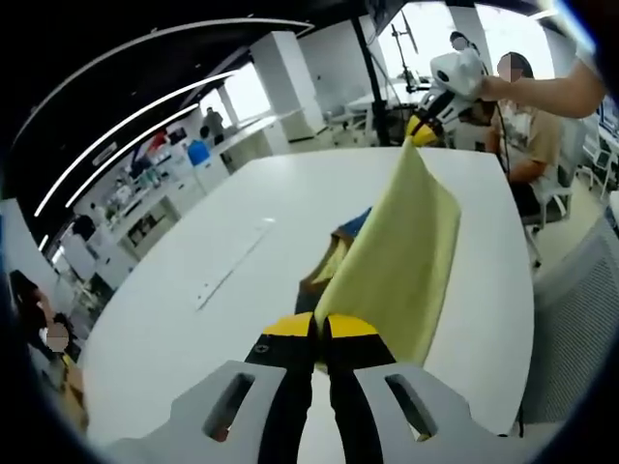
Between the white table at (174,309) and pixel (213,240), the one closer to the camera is the white table at (174,309).
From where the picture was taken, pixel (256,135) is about 274 centimetres away.
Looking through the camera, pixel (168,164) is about 180 centimetres away.
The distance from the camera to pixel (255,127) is 301 centimetres.
